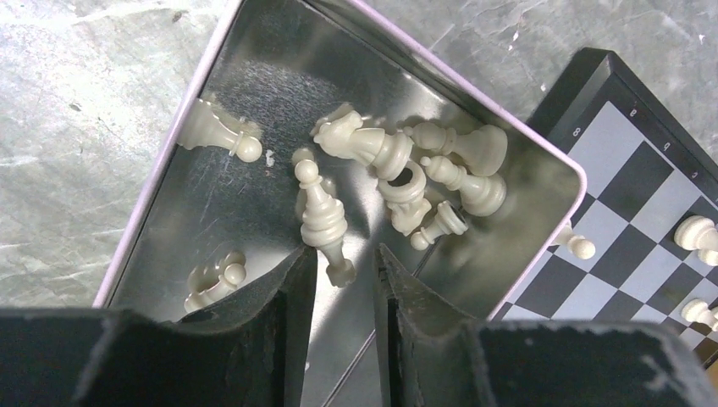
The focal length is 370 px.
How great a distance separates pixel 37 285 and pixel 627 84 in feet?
0.774

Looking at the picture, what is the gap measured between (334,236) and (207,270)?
0.053m

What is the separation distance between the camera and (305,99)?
0.407ft

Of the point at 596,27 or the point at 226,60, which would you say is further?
the point at 596,27

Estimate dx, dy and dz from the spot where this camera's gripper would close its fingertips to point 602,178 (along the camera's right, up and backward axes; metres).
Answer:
(0.116, 0.030, -0.013)

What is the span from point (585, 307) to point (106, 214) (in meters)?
0.232

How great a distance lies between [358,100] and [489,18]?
0.058 metres

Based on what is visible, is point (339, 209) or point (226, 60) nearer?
point (226, 60)

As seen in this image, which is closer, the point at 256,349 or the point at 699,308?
the point at 256,349

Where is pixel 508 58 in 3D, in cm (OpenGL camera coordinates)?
(5.9, 5.8, -14.3)

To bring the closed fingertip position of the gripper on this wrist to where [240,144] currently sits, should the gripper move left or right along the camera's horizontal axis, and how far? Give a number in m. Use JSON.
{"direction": "left", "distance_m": 0.031}

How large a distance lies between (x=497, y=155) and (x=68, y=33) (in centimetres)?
14.2

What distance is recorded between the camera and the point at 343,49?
120mm

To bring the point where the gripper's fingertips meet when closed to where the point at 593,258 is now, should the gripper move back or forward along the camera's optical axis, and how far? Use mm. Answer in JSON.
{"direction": "forward", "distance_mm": 35}

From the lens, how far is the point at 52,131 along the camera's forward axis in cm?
11.1

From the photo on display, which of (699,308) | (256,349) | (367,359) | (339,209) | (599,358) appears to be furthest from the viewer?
(699,308)

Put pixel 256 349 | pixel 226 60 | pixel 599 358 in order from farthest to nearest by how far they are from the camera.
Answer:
pixel 226 60 → pixel 256 349 → pixel 599 358

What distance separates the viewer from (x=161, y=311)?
0.145 m

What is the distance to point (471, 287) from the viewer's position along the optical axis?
14.5 centimetres

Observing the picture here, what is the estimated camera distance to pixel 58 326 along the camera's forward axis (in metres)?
0.034

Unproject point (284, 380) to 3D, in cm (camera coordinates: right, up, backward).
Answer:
(-1.7, -4.1, -8.6)

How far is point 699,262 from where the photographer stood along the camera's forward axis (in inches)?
8.45

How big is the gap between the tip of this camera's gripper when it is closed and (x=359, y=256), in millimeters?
12

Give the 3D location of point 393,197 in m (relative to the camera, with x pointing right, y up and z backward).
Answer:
(0.013, 0.003, -0.133)

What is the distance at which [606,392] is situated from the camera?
0.031 m

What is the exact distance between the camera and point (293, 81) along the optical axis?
121 mm

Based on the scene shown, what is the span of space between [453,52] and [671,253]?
176 mm
